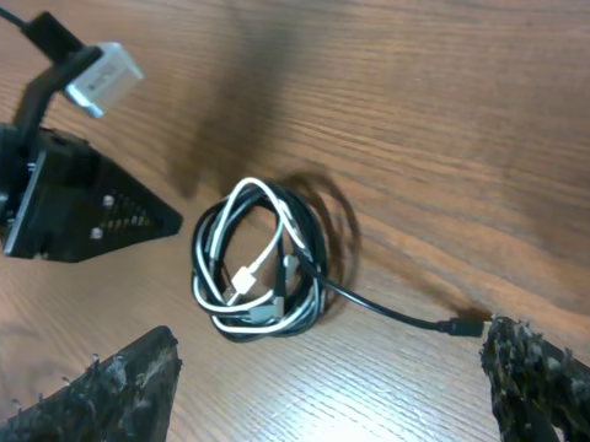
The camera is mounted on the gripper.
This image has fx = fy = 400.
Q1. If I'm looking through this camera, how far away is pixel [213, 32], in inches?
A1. Close to 15.8 in.

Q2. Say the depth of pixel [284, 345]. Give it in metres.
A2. Somewhere near 0.279 m.

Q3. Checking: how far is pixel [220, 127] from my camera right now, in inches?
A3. 14.3 in, roughly.

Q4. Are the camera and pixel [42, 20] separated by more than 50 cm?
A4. no

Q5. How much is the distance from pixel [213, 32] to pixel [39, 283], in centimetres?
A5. 32.0 cm

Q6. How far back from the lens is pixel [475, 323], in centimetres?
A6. Its depth is about 22.1 cm.

